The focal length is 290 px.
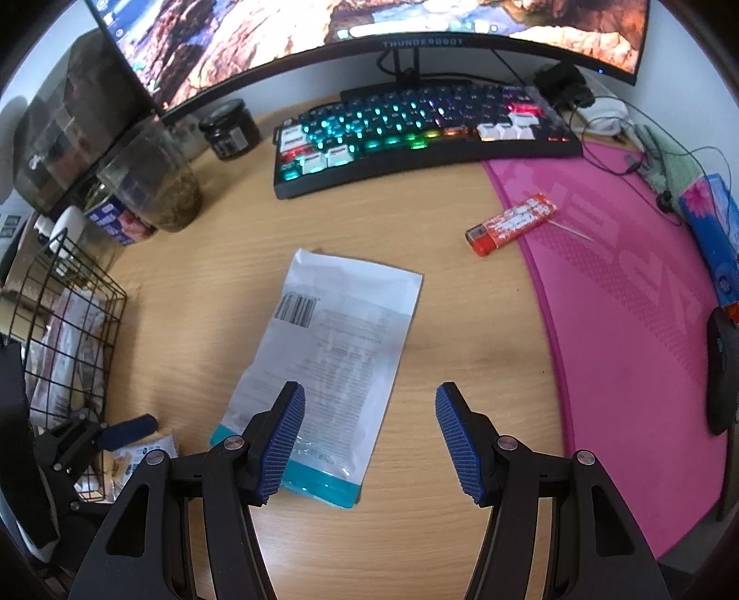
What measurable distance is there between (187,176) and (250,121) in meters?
0.112

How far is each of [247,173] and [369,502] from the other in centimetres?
32.8

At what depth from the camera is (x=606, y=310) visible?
0.495ft

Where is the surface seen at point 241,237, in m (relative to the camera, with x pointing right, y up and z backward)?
(-0.114, 0.066, -0.233)

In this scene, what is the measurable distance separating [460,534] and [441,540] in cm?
1.1

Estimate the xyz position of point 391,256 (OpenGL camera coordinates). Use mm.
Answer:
(17, 38, -198)

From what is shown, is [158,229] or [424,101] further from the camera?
[158,229]

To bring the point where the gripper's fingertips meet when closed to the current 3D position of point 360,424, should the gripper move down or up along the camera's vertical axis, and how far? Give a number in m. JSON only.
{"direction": "down", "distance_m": 0.030}

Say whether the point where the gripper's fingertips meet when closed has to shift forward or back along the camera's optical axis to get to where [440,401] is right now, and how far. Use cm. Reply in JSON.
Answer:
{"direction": "back", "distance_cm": 1.9}

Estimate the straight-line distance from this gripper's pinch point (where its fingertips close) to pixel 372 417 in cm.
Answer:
3.8

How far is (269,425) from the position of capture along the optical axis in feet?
0.274

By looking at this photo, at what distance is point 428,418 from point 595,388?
11.3 centimetres

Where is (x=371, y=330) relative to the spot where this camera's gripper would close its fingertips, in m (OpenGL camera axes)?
(0.001, 0.025, -0.045)

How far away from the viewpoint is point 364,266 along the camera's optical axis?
0.191m

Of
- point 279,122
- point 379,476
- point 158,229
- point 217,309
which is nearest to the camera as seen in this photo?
point 379,476

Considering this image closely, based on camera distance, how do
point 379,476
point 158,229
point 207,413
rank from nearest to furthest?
point 379,476 < point 207,413 < point 158,229

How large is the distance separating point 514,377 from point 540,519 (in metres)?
0.096

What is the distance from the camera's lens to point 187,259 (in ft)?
0.782

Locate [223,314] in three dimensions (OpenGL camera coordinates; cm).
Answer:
(-11.4, -0.3, -20.4)

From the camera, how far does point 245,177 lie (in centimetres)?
27.3

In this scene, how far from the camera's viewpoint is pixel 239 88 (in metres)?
0.191

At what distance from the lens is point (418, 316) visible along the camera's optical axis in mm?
177

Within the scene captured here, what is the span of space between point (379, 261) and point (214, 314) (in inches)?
5.37

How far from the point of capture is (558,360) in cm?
14.8

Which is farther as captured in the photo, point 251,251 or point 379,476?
point 251,251

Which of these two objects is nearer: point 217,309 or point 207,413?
point 207,413

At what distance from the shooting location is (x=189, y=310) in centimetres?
21.2
